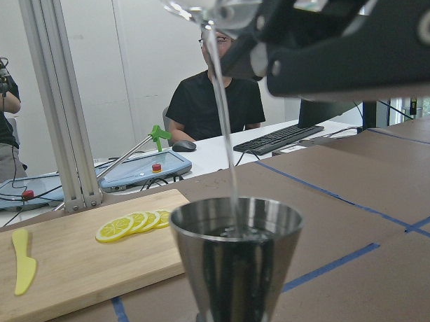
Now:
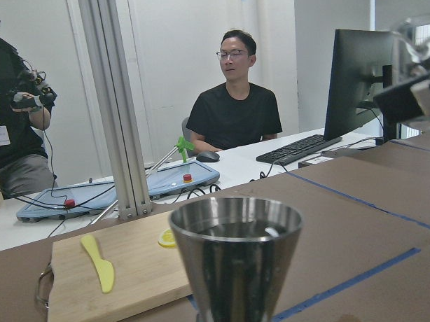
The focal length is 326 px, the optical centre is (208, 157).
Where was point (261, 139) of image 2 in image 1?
[244, 129]
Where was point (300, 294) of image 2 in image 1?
hidden
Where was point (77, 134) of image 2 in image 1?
hidden
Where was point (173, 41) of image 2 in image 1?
[156, 28]
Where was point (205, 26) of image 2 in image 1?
hidden
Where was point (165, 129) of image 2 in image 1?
[149, 119]
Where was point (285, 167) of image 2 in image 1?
[259, 156]
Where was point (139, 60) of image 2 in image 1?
[121, 47]
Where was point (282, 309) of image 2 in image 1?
hidden
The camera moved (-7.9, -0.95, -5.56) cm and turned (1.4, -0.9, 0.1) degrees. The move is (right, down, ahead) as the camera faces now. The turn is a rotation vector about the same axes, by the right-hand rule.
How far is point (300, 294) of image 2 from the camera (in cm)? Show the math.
In image 1: hidden, so can't triangulate
Estimated depth ≈ 41.8 cm
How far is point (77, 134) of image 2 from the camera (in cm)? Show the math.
In image 1: hidden, so can't triangulate
Estimated depth ≈ 241.5 cm
